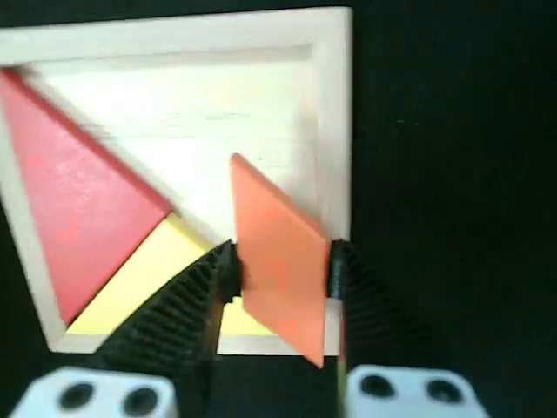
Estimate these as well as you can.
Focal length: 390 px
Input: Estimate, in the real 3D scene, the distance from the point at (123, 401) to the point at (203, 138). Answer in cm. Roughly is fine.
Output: approximately 9 centimeters
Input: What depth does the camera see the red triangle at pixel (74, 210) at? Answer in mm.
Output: approximately 144 millimeters
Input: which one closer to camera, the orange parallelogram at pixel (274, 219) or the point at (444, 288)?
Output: the orange parallelogram at pixel (274, 219)
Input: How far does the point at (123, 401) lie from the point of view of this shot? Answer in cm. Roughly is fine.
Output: approximately 7 centimeters
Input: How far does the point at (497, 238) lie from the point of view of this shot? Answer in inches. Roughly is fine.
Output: approximately 6 inches
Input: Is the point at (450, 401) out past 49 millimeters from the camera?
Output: yes
